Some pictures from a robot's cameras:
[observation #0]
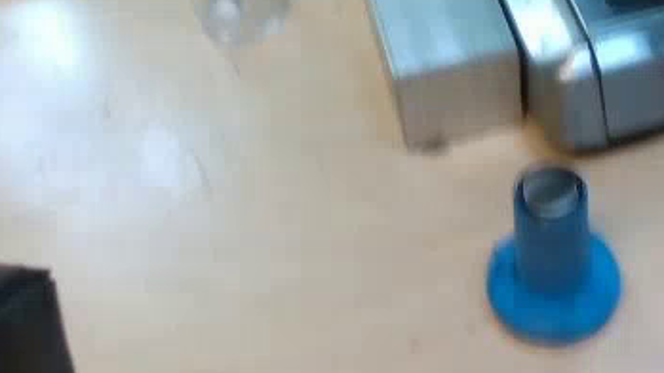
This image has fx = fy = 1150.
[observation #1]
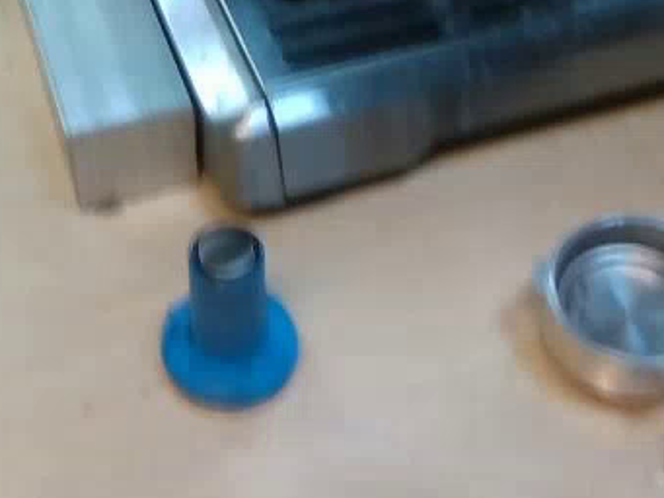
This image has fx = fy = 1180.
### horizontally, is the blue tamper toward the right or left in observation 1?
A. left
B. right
A

